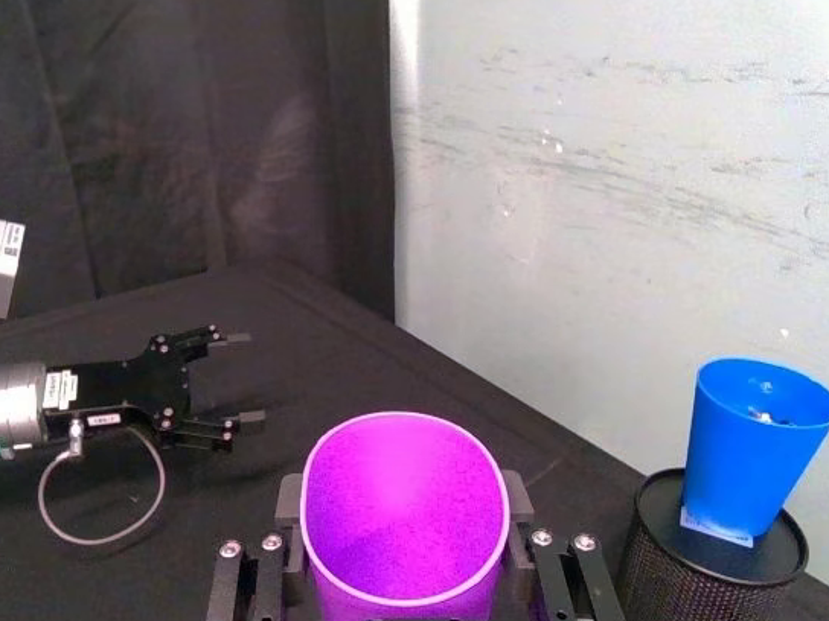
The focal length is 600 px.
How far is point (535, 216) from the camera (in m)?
0.859
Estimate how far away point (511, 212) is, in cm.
89.7
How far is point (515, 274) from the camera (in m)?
0.926
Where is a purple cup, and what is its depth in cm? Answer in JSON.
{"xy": [404, 496], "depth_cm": 16.9}
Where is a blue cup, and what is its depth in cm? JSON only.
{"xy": [776, 428], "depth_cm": 27.8}
